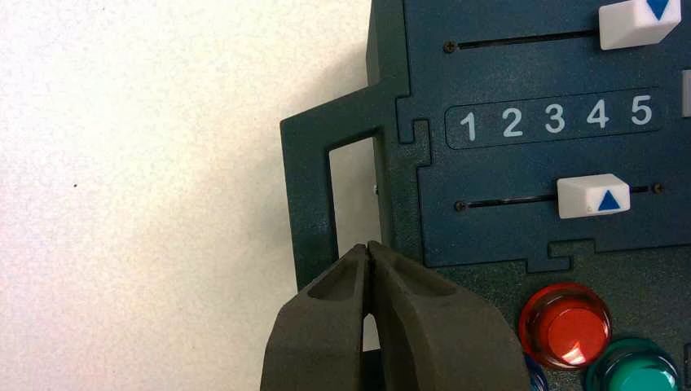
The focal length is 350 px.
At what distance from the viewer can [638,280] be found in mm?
114

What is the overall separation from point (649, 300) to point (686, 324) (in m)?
0.015

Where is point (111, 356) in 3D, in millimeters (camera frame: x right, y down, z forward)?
(-140, 96, 210)

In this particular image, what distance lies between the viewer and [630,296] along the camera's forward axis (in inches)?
4.51

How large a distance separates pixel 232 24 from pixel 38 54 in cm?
10.7

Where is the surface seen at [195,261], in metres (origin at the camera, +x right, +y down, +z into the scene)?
(-0.085, 0.038, 0.203)

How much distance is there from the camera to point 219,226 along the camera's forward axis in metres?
0.201

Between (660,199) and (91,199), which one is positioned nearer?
(660,199)

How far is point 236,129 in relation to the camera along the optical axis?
0.194 metres

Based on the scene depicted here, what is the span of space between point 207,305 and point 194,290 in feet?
0.038

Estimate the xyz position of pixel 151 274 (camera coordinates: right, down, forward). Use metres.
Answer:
(-0.112, 0.045, 0.204)

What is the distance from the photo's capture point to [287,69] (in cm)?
19.0

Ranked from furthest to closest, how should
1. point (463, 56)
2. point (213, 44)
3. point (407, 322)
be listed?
point (213, 44) > point (463, 56) > point (407, 322)

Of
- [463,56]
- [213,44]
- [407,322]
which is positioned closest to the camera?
[407,322]

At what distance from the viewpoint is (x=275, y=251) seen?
0.202 meters

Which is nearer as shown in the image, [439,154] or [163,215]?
[439,154]

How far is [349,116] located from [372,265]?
5.2cm

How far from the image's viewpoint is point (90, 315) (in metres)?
0.207

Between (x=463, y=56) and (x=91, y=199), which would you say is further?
(x=91, y=199)

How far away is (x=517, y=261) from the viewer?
11.4 centimetres

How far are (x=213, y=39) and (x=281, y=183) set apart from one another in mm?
85

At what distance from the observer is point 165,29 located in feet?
0.615

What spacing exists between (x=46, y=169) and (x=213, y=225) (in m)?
0.099
